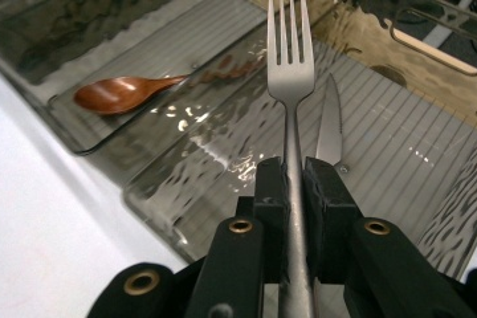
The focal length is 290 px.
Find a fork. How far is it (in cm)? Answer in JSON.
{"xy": [292, 94], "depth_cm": 15.4}
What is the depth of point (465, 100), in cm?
25.6
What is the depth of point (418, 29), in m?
0.247
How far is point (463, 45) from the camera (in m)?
0.233
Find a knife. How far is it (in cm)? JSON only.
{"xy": [329, 147], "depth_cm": 24.5}
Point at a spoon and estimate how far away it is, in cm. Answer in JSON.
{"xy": [110, 96], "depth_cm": 25.4}
